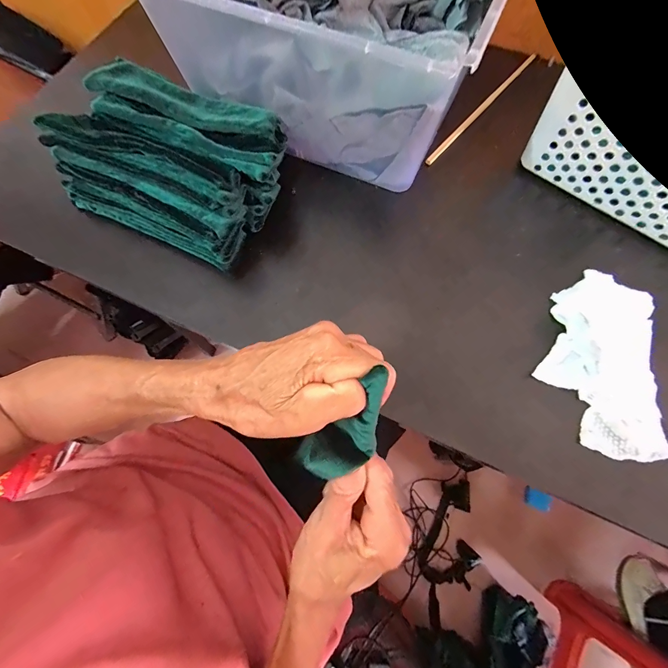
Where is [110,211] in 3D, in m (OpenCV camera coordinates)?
(-0.223, -0.123, 0.342)

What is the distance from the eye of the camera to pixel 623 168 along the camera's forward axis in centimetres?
30.6

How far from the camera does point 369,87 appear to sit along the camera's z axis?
305 mm

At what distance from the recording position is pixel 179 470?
36.5 centimetres

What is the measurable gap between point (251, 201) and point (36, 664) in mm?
318

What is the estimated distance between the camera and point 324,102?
0.987ft

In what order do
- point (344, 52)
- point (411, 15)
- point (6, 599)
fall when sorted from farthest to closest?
1. point (411, 15)
2. point (344, 52)
3. point (6, 599)

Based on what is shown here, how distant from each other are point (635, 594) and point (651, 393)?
0.83 meters

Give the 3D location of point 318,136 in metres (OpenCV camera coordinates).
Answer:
(-0.015, -0.192, 0.334)

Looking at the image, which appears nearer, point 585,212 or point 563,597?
point 585,212

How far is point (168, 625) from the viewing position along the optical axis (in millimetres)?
218

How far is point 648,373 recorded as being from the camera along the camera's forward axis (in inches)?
11.28

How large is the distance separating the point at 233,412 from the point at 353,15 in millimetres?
404

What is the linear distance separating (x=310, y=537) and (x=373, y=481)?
55mm

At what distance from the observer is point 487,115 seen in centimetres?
40.2

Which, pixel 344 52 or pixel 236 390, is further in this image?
pixel 344 52

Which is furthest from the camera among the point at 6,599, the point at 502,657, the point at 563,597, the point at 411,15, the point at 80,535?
the point at 563,597

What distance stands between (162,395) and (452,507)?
95.7 centimetres

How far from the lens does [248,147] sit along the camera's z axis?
11.63 inches

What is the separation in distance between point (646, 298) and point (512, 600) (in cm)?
87.9

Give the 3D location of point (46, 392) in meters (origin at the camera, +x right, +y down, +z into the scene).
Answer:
(-0.217, 0.044, 0.258)

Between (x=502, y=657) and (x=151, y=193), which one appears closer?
(x=151, y=193)

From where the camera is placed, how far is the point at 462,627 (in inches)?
32.85
